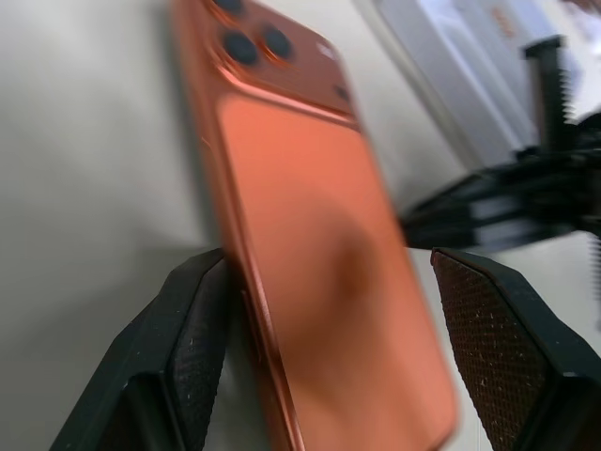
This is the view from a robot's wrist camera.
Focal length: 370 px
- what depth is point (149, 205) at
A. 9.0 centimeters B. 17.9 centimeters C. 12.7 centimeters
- A. 9.0 centimeters
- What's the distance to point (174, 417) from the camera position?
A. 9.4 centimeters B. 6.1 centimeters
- B. 6.1 centimeters
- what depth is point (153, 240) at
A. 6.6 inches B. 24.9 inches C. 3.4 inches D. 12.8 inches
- C. 3.4 inches
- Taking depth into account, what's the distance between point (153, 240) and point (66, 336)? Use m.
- 0.027 meters
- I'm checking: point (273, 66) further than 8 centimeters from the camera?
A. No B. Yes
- B. Yes
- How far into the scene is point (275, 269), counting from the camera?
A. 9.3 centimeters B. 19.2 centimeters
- A. 9.3 centimeters
